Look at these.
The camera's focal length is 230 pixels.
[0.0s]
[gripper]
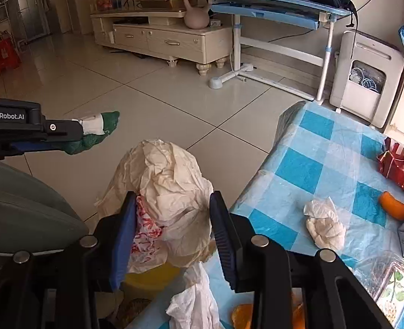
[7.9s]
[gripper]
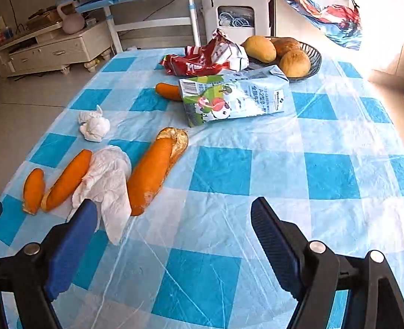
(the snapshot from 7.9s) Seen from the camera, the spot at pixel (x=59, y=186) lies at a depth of 19.5cm.
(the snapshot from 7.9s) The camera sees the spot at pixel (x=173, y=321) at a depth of 13.3cm.
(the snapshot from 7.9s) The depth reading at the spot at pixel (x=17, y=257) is 5.8cm.
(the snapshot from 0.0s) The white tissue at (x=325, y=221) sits 20.0cm from the camera.
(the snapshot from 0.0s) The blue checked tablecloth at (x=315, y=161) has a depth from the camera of 28.1cm.
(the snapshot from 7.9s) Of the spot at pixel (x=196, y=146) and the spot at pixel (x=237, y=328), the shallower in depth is the spot at pixel (x=237, y=328).
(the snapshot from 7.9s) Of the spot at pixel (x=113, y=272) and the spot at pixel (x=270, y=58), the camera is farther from the spot at pixel (x=270, y=58).
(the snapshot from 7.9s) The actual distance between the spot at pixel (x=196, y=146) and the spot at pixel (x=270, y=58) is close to 20.8cm.
